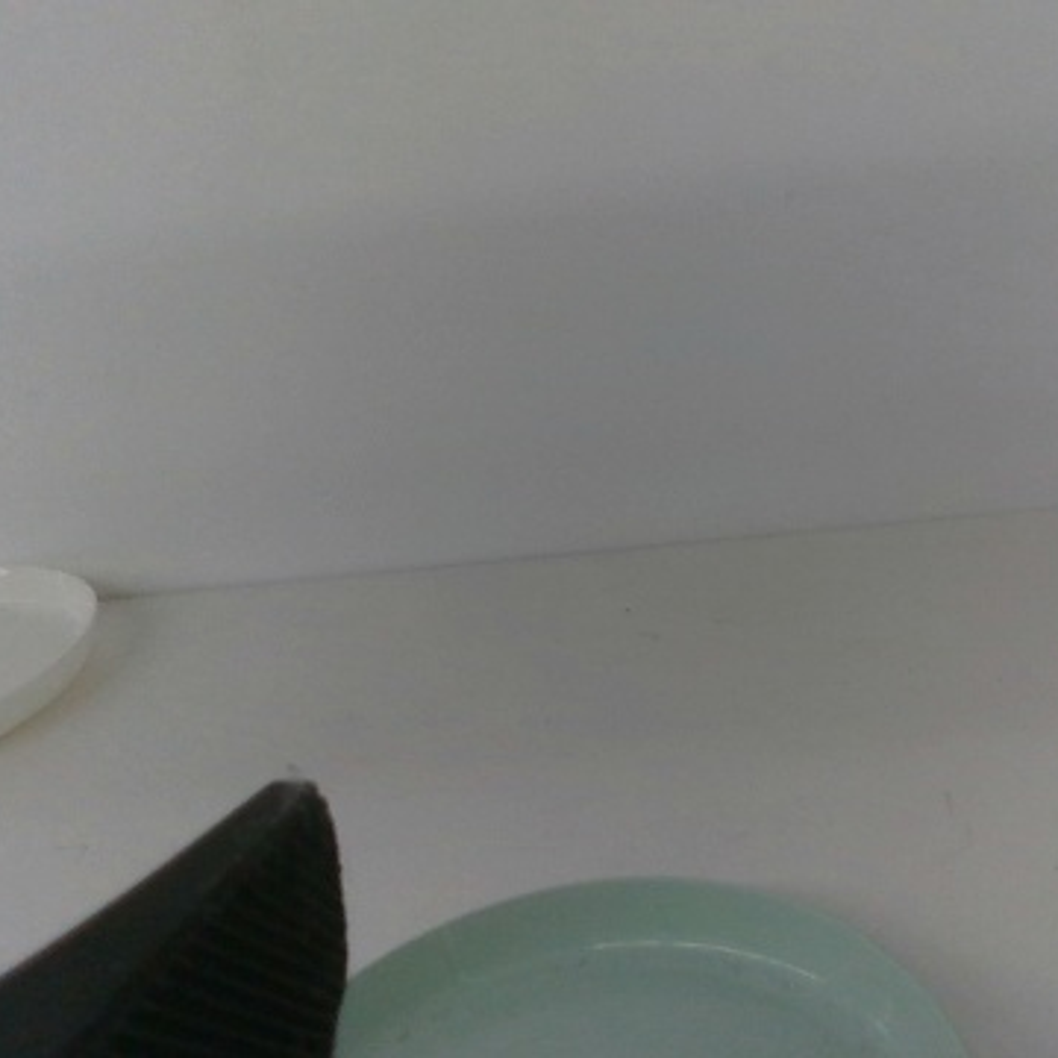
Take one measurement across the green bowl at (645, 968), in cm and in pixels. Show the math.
Real size ≈ 14.9 cm
Edge pixels: (365, 968), (900, 968)
Apparent size = 900 - 365 = 535 px
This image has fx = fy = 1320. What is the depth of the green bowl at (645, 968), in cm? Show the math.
Depth = focal length × real size / apparent size = 1320 × 14.9 / 535 = 36.8 cm
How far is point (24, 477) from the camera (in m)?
0.659
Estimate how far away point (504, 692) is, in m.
0.550
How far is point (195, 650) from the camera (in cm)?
61.7
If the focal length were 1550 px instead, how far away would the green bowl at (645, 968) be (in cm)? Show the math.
Depth = focal length × real size / apparent size = 1550 × 14.9 / 535 = 43.2 cm
